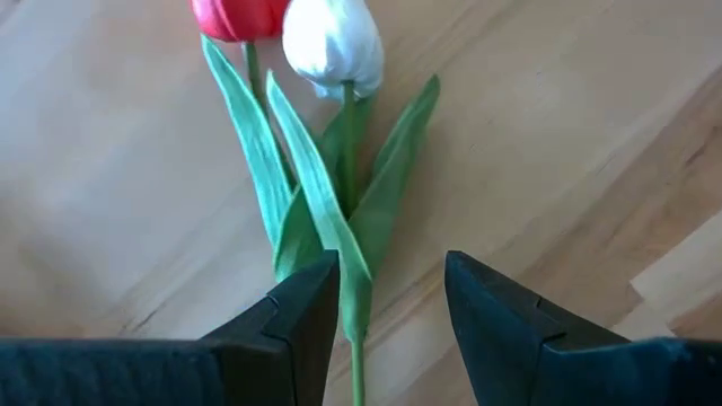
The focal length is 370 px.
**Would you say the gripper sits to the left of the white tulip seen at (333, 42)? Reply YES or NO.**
NO.

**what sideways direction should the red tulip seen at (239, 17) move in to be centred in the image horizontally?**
Right.

